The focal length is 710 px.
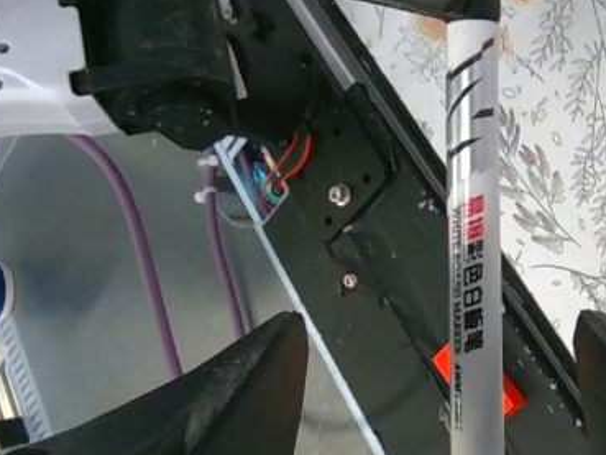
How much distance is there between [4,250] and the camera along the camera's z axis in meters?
0.796

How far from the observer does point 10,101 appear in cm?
38.1

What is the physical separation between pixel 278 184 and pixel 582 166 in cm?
22.2

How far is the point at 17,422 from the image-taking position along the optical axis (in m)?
0.751

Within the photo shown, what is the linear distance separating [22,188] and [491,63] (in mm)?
714

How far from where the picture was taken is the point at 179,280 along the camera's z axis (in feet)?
1.908

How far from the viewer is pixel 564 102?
1.162 ft

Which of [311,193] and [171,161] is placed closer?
[311,193]

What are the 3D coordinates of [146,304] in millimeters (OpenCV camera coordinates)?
(-123, 63, 613)

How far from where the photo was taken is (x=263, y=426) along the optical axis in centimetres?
11.9

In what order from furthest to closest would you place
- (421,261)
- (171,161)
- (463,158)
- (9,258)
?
(9,258) → (171,161) → (421,261) → (463,158)

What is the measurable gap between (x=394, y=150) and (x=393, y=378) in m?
0.138

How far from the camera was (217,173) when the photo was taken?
21.82 inches

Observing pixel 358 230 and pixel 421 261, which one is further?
pixel 358 230

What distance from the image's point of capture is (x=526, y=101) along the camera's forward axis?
37.0 cm

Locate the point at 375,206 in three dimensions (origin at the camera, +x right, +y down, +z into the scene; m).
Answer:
(0.046, -0.013, 0.441)

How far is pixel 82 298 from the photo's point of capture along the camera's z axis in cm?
68.5

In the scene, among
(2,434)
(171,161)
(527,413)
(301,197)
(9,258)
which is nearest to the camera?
(527,413)

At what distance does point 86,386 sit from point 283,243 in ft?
0.924

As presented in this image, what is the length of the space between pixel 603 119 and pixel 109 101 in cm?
24.9

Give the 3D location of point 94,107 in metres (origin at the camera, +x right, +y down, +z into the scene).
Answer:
(-0.102, -0.060, 0.383)

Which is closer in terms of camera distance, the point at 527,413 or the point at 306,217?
the point at 527,413

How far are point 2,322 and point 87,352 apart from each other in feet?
0.539
